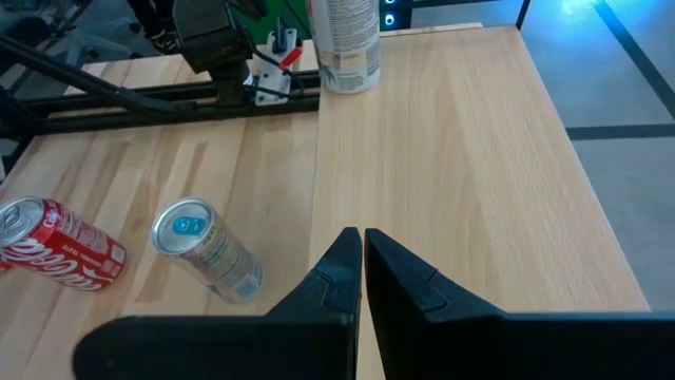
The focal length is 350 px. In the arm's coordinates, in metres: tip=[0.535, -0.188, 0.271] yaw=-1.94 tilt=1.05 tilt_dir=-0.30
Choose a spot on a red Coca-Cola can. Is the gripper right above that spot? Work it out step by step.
Red Coca-Cola can: pixel (55, 246)
Spot straight below the gripper: (376, 345)
Gap right in the picture ≈ -0.299 m
Gap up in the picture ≈ 0.105 m
Picture right, in the arm's axes = (cos(yaw), sin(yaw)) = (cos(-1.94), sin(-1.94)) = (-0.361, -0.933)
Picture up, in the arm's axes = (-sin(yaw), cos(yaw)) = (0.933, -0.361)
Move = gap right × picture right + gap up × picture up = -0.299 × (-0.361, -0.933) + 0.105 × (0.933, -0.361) = (0.206, 0.241) m
New position = tip + move = (0.535, -0.188) + (0.206, 0.241) = (0.741, 0.053) m
Length of the move = √(0.206² + 0.241²) = 0.317 m
Lined up (within 0.02 m)? 0.317 ≥ 0.02, so no
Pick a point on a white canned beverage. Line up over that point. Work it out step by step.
White canned beverage: pixel (193, 238)
Spot straight below the gripper: (376, 345)
Gap right in the picture ≈ -0.138 m
Gap up in the picture ≈ 0.084 m
Picture right, in the arm's axes = (cos(yaw), sin(yaw)) = (cos(-1.94), sin(-1.94)) = (-0.361, -0.933)
Picture up, in the arm's axes = (-sin(yaw), cos(yaw)) = (0.933, -0.361)
Move = gap right × picture right + gap up × picture up = -0.138 × (-0.361, -0.933) + 0.084 × (0.933, -0.361) = (0.128, 0.098) m
New position = tip + move = (0.535, -0.188) + (0.128, 0.098) = (0.663, -0.090) m
Length of the move = √(0.128² + 0.098²) = 0.161 m
Already lined up (within 0.02 m)? 0.161 ≥ 0.02, so no
